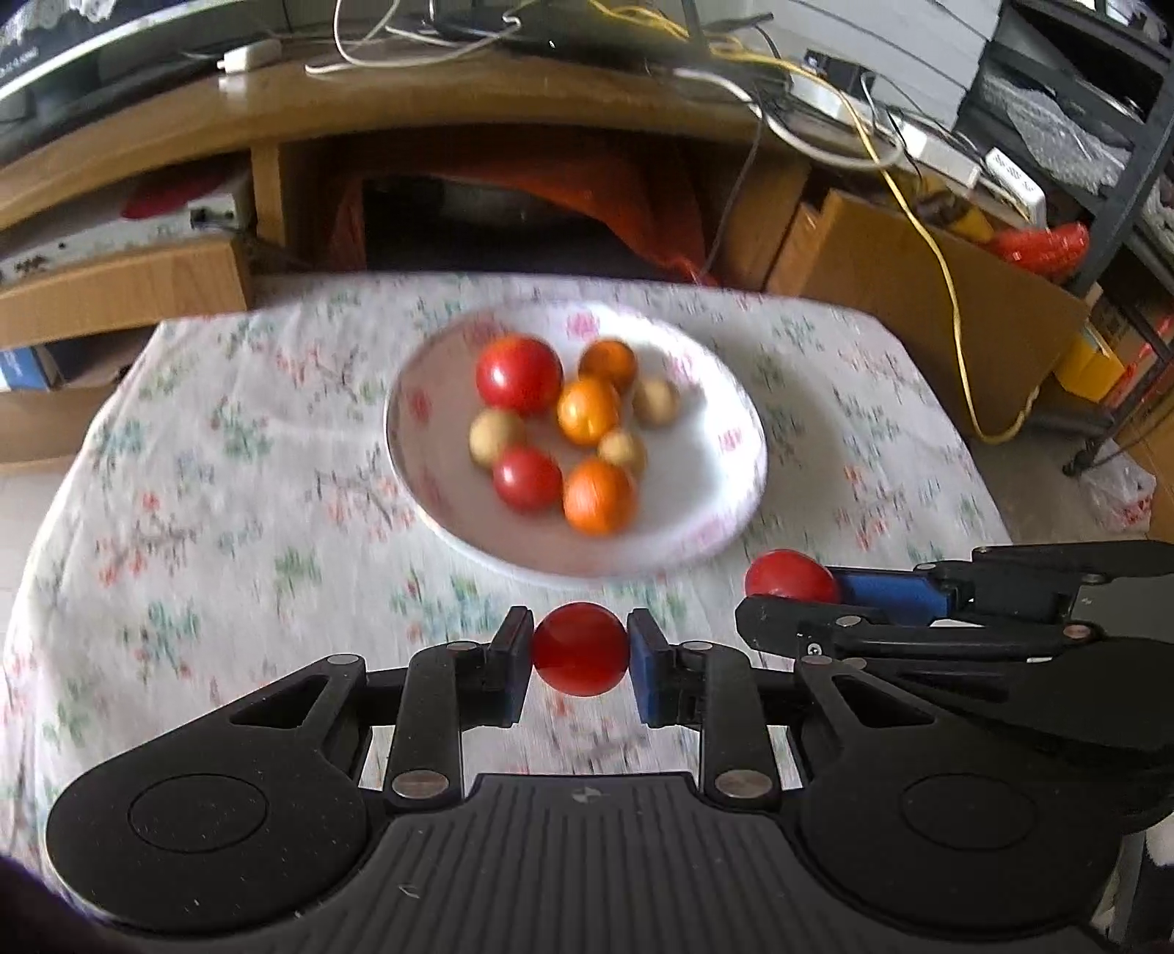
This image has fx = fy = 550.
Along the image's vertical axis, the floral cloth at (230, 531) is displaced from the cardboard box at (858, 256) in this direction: down.
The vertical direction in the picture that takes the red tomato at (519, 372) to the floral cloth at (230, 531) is down.
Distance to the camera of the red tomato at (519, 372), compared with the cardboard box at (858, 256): closer.
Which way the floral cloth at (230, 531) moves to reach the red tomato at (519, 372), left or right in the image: right.
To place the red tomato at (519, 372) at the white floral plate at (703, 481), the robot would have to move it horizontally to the right in the image.
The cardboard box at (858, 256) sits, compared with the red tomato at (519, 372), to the right in the photo.
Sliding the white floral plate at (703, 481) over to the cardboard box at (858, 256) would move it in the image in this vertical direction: up.
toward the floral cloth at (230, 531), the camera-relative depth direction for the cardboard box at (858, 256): closer
